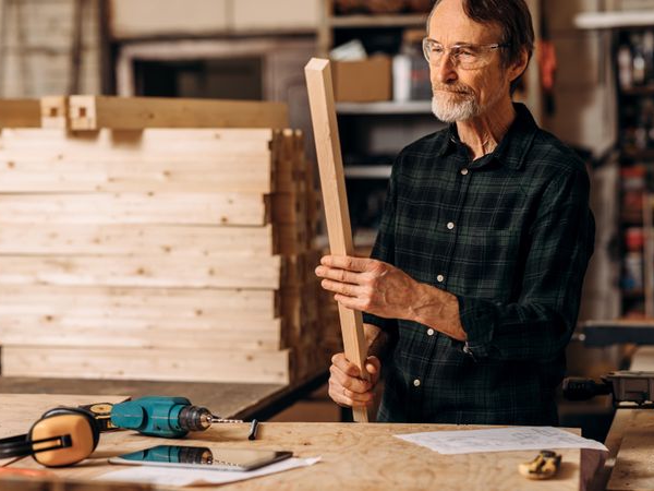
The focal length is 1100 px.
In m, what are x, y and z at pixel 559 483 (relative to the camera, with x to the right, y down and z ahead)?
(0.39, 0.39, 1.83)

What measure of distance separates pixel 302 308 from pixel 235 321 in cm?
27

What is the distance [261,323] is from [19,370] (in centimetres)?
86

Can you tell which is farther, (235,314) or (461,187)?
(235,314)

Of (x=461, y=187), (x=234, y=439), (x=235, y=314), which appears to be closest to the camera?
(x=234, y=439)

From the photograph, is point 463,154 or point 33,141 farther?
point 33,141

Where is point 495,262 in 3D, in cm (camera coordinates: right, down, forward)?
(38, 4, 250)

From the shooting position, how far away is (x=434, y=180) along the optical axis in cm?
267

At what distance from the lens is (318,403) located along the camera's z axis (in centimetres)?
521

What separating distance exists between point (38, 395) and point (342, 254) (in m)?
0.98

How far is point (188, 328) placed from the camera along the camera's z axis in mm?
3500

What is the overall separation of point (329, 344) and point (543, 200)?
166 cm

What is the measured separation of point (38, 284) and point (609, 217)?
487 centimetres

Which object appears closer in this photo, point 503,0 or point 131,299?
point 503,0

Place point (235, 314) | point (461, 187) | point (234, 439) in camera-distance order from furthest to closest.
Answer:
point (235, 314)
point (461, 187)
point (234, 439)

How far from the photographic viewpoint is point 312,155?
754 centimetres

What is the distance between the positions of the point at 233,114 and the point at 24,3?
15.2 feet

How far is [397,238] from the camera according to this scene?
2.71 m

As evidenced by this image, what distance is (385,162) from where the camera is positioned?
23.6 feet

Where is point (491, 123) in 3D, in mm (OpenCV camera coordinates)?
(386, -286, 2601)

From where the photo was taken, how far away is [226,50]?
7.76 meters

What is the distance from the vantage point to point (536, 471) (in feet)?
6.07

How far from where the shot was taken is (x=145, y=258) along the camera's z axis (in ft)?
11.5
